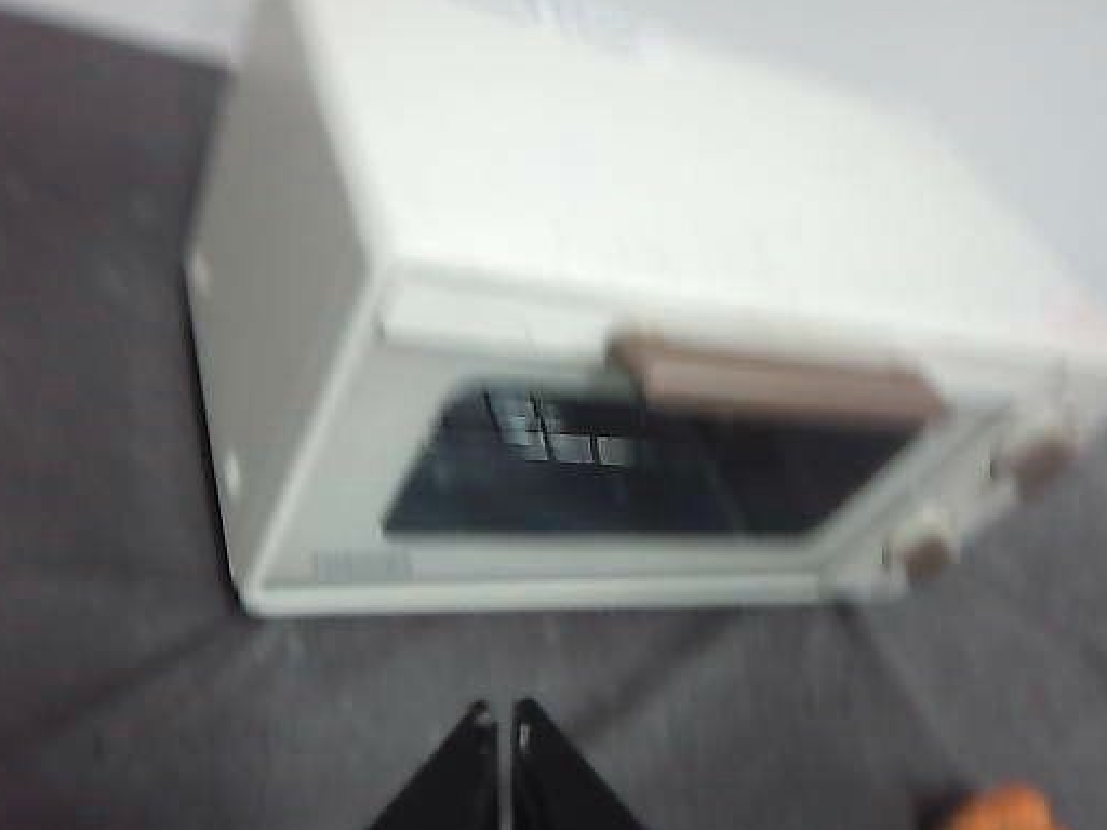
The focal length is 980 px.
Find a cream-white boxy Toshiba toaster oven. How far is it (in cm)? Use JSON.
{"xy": [589, 312], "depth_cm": 29.1}
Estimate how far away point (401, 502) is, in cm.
34.6
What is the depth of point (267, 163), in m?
0.349
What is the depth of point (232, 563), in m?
0.373
